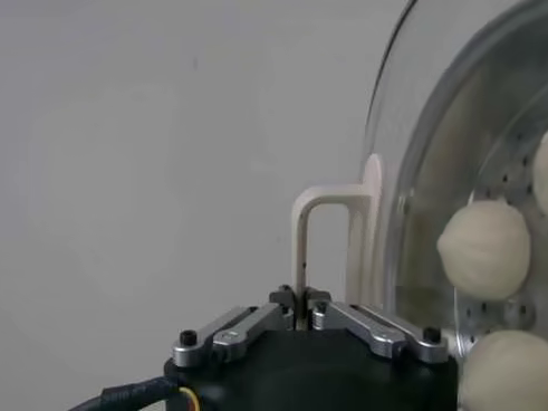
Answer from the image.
Using depth, how far is pixel (353, 163) from pixel (220, 280)? Use centimetres. A rough figure will do.

26 cm

For pixel (220, 280) and pixel (383, 46), which is farther from the camera?

Pixel (220, 280)

what is distance of pixel (353, 163) to the camera
Use centimetres. A rough figure will do.

50 cm

Checking: how far is pixel (265, 173) from pixel (31, 191)? Use centimetres. A rough figure will do.

33 cm

What is the distance between the camera and pixel (31, 191)? Use centimetres. A rough figure will do.

51 cm

Pixel (265, 173): more than 30 cm from the lens or not?

Yes

